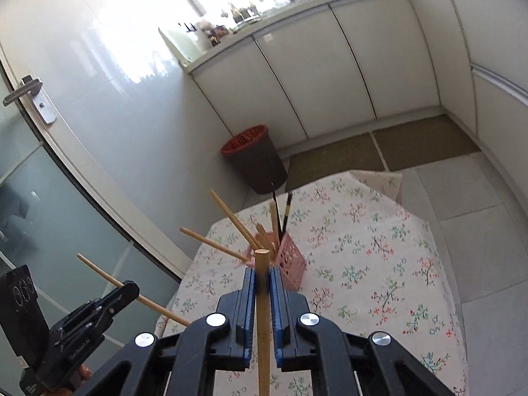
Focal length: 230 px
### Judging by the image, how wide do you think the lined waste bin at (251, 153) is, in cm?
21.9 cm.

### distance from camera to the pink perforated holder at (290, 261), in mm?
409 mm.

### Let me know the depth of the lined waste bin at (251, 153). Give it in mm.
1033 mm.

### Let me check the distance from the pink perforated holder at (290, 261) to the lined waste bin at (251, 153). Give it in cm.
73.7 cm.

